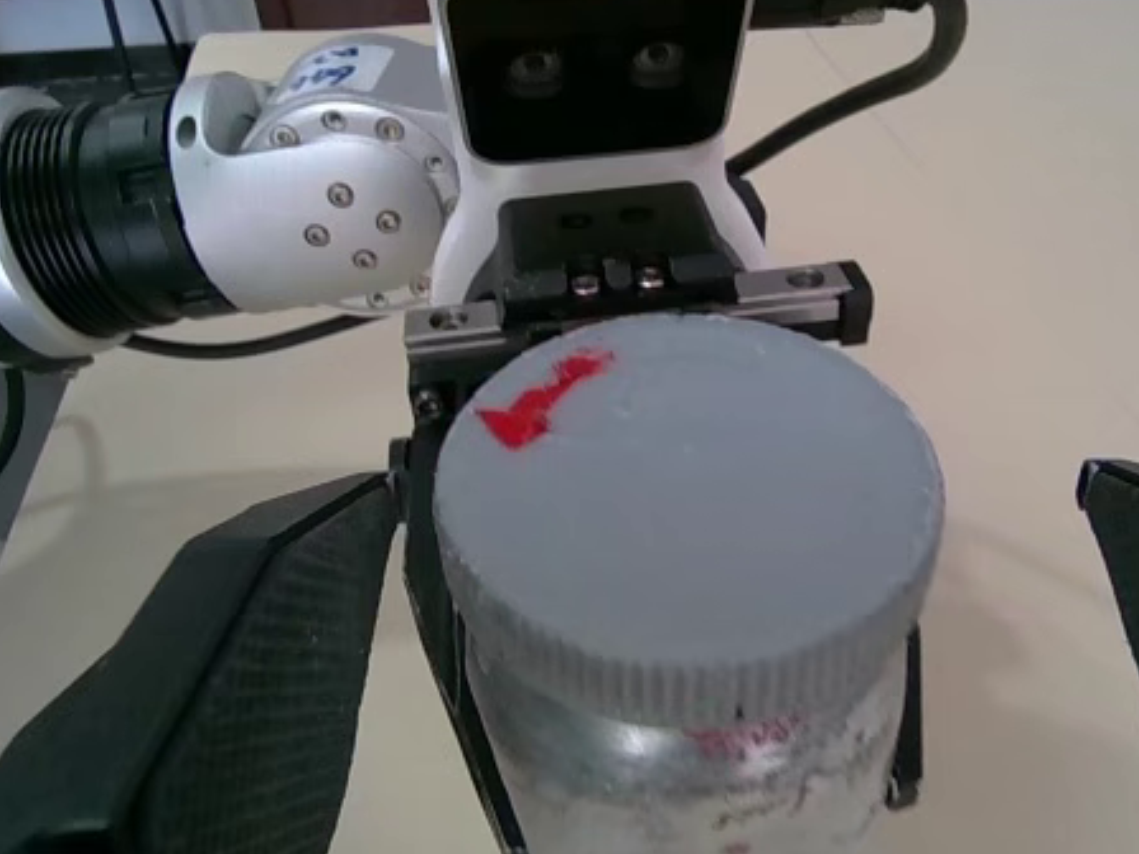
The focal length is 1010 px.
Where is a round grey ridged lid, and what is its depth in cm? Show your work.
Pixel: (692, 507)
Edge pixels: (436, 521), (941, 521)
Apparent size = 941 - 436 = 505 px
Actual size ~ 4.3 cm
Depth = focal length * actual size / apparent size = 1010 * 4.3 / 505 = 8.6 cm
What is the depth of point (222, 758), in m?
0.06
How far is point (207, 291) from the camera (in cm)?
22.7
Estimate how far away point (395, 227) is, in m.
0.22
